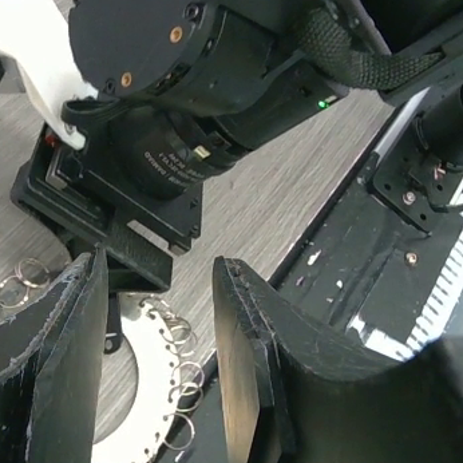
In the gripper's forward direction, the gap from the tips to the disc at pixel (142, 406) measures 1.4 inches.
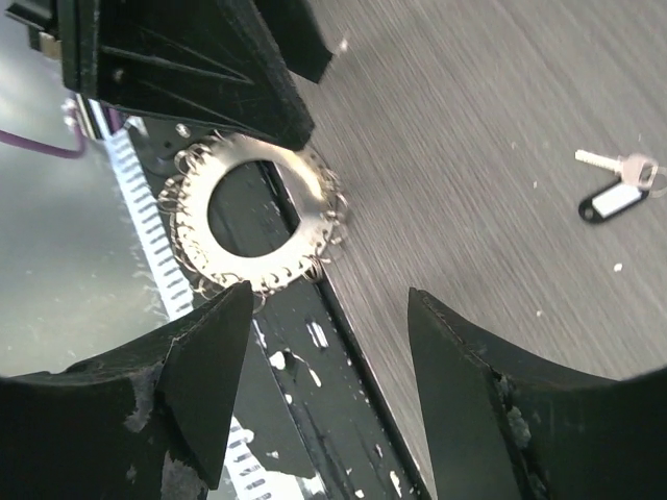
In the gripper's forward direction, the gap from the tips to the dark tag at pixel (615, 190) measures 5.3 inches.
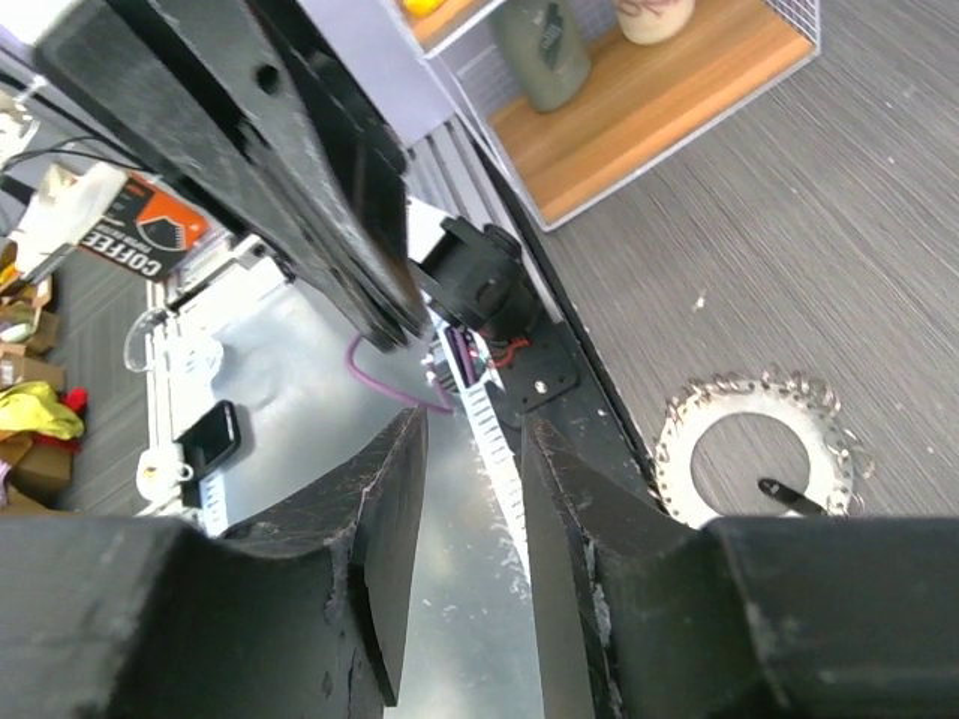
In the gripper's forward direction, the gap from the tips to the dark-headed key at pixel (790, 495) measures 4.6 inches.
